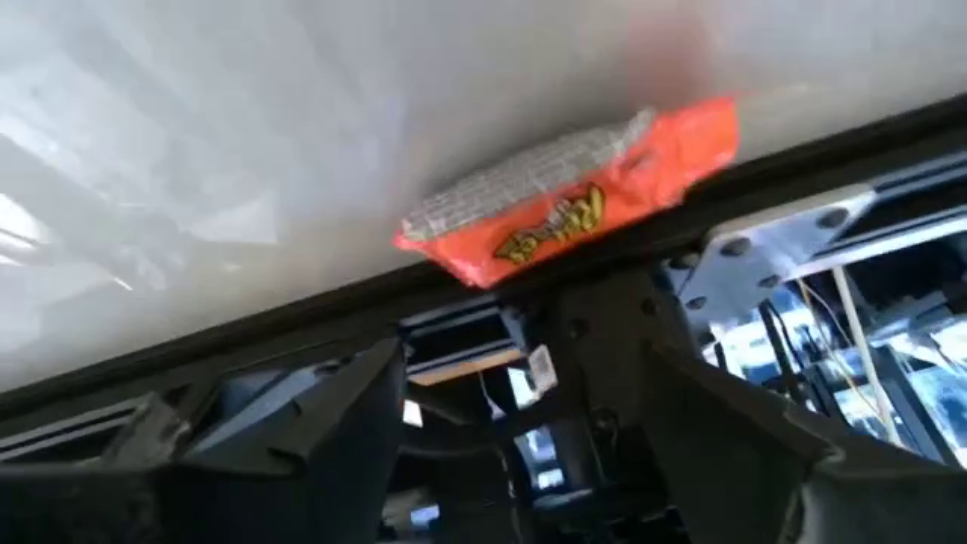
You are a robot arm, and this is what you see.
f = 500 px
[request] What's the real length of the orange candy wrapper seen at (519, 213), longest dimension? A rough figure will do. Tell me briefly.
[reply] Around 82mm long.
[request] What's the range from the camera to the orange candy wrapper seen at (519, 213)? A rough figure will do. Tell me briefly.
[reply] Roughly 119mm from the viewpoint.
